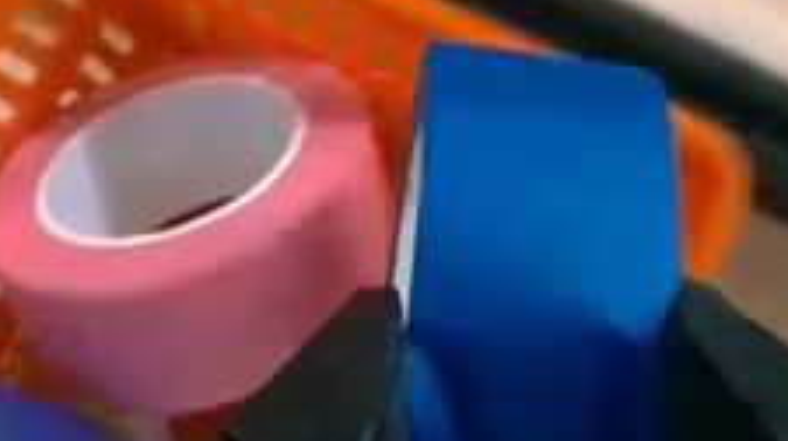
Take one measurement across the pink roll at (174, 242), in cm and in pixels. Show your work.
Actual size ≈ 5.5 cm
Edge pixels: (23, 325), (374, 134)
Size in the image = √((374 - 23)² + (325 - 134)²) = 400 px
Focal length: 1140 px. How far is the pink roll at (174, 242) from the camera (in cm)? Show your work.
Depth = focal length · actual size / size in the image = 1140 · 5.5 / 400 = 15.7 cm
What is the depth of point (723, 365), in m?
0.085
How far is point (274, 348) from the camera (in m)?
0.163
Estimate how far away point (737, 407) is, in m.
0.080
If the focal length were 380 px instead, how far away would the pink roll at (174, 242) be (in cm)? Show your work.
Depth = focal length · actual size / size in the image = 380 · 5.5 / 400 = 5.2 cm
